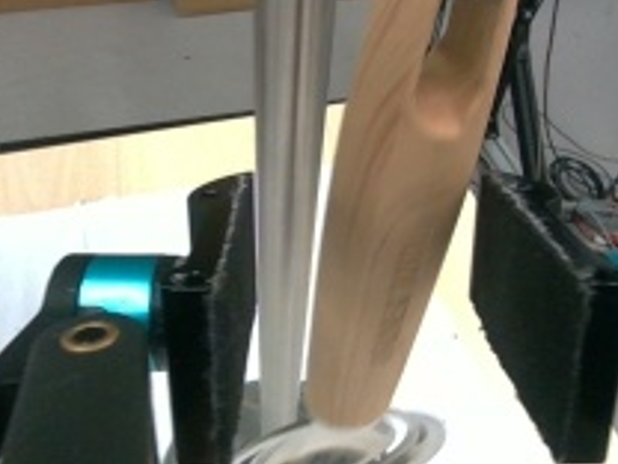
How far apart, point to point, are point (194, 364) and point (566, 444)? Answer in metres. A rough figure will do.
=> ~0.05 m
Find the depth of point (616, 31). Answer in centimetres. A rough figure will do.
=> ~196 cm
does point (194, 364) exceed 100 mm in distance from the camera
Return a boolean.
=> false
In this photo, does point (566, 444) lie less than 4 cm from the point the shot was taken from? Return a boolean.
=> false
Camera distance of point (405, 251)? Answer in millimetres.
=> ~112 mm
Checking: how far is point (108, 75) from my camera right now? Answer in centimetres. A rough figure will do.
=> ~170 cm
